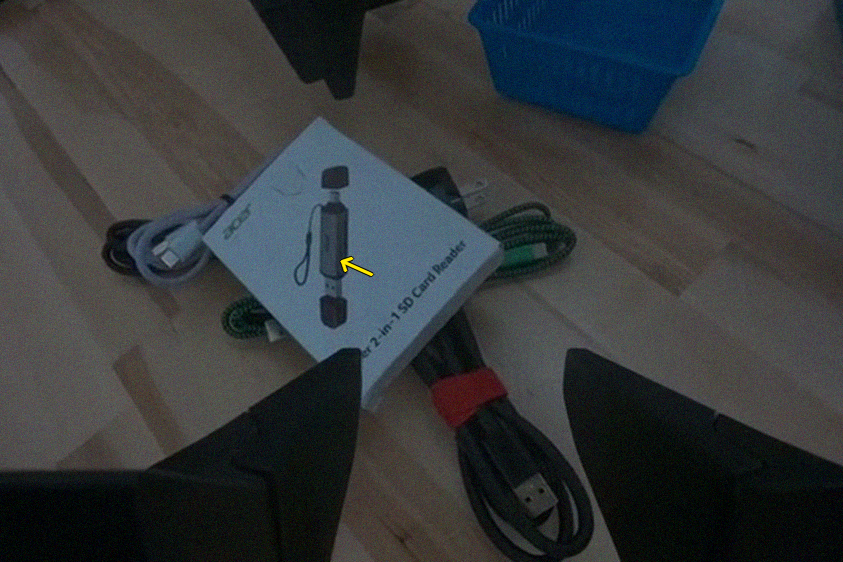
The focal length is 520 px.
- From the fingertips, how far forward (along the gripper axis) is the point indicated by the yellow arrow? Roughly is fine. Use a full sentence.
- The axial distance from the jaws to the point indicated by the yellow arrow is 11 centimeters.
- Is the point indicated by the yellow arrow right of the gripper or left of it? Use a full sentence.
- Measured against the claw, the point indicated by the yellow arrow lies left.
